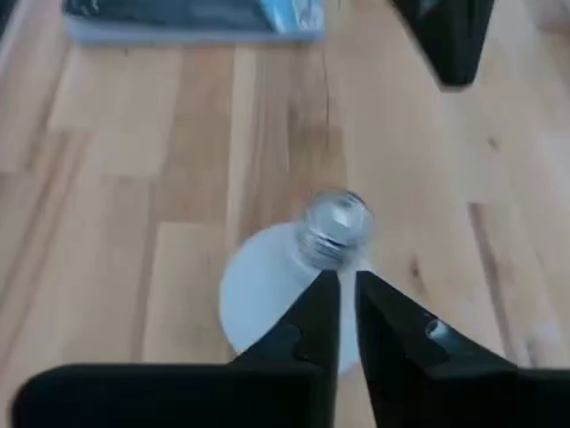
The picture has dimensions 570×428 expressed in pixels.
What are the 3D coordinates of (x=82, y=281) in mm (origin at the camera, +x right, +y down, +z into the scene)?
(-120, 40, 236)

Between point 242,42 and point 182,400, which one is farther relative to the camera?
point 242,42

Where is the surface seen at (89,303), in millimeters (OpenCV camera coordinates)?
(-114, 53, 231)

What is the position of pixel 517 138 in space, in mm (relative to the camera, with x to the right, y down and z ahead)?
(199, -64, 315)

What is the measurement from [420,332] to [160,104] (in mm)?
284

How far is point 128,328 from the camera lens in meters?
0.23

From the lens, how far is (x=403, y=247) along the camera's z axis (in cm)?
26.2

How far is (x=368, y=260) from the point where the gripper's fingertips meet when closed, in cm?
15.3

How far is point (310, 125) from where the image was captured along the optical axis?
0.997ft

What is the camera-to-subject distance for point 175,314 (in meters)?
0.23

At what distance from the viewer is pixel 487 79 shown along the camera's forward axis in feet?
1.13

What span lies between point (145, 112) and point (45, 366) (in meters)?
0.18

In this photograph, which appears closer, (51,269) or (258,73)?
(51,269)

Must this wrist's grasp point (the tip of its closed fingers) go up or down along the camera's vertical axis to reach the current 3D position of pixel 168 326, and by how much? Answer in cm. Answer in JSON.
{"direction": "down", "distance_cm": 4.6}

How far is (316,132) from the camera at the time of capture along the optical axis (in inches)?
11.86

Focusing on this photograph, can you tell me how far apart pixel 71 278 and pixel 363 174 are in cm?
20.5

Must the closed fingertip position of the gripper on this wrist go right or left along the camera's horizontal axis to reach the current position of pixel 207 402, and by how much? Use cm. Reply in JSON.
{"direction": "left", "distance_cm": 2.5}

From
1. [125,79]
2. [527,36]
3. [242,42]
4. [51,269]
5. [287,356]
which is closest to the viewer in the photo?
[287,356]

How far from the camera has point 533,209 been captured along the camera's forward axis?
11.20 inches

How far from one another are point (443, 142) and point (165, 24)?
25.4cm

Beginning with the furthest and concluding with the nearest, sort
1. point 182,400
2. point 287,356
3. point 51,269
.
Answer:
point 51,269 > point 287,356 > point 182,400

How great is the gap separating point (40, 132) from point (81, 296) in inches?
5.06

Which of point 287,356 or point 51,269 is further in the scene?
point 51,269

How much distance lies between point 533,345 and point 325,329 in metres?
0.24

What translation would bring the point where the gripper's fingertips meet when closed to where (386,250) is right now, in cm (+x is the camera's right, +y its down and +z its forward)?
(5.2, 0.6, 15.2)

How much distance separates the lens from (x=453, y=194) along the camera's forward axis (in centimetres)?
28.5

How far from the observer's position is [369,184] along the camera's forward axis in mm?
283
